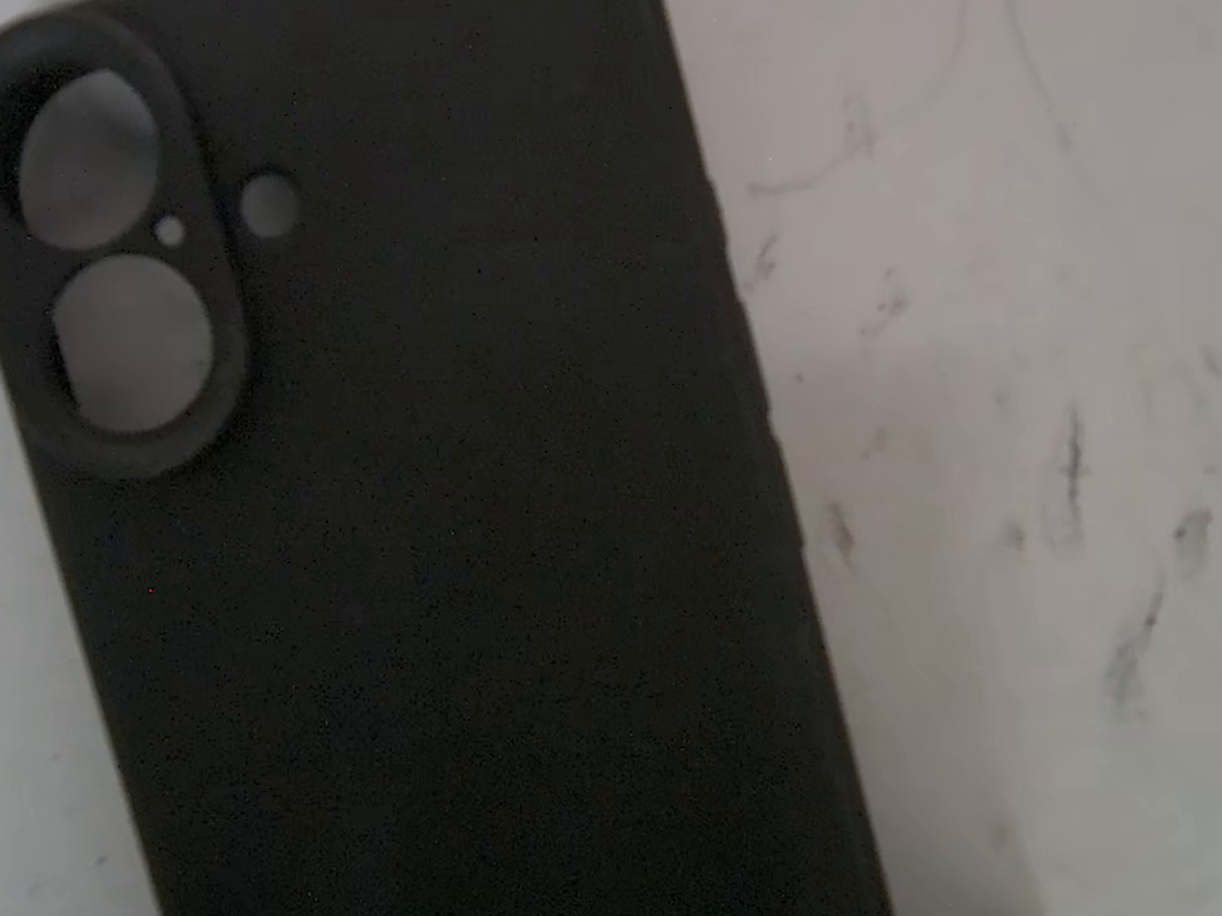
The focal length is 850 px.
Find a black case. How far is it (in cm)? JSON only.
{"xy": [451, 435], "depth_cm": 8.6}
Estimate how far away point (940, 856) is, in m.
0.096
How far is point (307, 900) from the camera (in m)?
0.089
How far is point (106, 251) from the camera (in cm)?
8.3
